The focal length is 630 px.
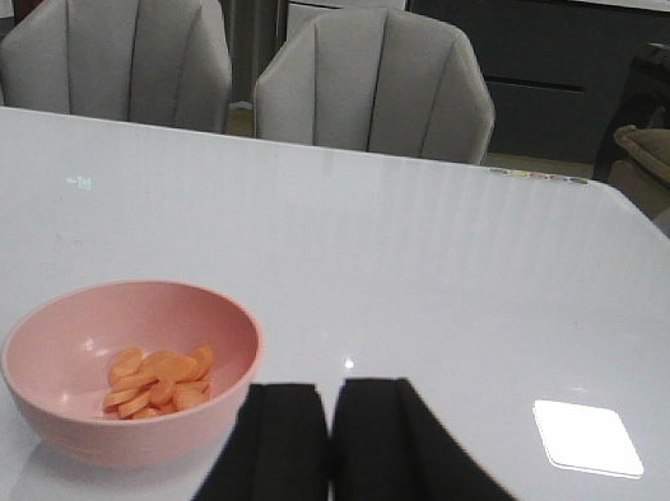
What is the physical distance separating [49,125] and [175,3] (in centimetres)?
57.7

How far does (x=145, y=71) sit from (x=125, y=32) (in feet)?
0.300

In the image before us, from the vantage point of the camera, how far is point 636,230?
2.464 ft

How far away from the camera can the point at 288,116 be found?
1255 millimetres

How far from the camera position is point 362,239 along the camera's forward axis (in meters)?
0.635

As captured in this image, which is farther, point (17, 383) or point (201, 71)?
point (201, 71)

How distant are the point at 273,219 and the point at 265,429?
56.1 centimetres

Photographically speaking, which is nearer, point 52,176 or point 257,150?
point 52,176

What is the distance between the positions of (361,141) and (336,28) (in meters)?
0.231

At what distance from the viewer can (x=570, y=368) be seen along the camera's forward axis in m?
0.473

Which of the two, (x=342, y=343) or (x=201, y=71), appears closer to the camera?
(x=342, y=343)

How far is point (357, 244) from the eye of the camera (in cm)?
62.2

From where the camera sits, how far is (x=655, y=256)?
687 millimetres

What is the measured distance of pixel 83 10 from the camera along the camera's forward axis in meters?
1.305

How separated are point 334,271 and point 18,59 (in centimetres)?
101.4

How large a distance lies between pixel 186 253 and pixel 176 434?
11.16 inches

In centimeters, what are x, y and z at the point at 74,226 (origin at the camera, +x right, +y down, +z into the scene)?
(-24.4, -2.2, 58.2)

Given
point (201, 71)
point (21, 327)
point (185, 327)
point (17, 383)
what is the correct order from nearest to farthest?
point (17, 383), point (21, 327), point (185, 327), point (201, 71)

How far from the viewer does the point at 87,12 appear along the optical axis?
130.8cm

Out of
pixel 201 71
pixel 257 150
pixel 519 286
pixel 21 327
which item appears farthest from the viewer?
pixel 201 71

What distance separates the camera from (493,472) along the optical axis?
365 millimetres

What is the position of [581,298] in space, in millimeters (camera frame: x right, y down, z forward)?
(223, 43, 579)

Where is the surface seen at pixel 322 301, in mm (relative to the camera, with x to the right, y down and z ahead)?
(-10, 42, 514)
